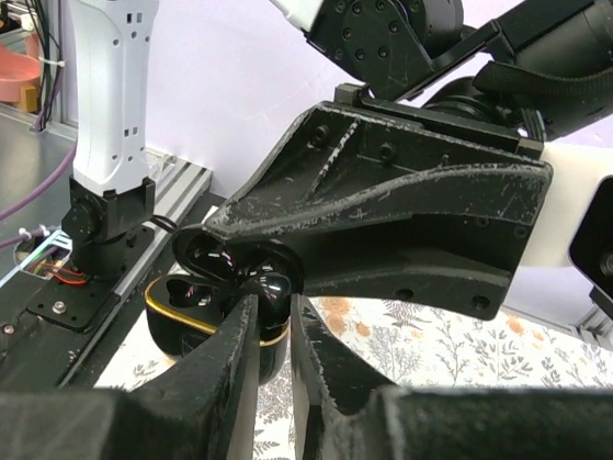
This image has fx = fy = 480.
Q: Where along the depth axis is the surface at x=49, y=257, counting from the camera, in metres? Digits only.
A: 0.575
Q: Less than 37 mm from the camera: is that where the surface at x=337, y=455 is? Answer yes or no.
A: no
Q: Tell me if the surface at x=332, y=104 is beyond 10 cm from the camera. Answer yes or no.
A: yes
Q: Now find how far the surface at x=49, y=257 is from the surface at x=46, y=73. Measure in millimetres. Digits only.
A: 358
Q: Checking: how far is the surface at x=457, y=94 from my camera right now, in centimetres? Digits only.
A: 26.4
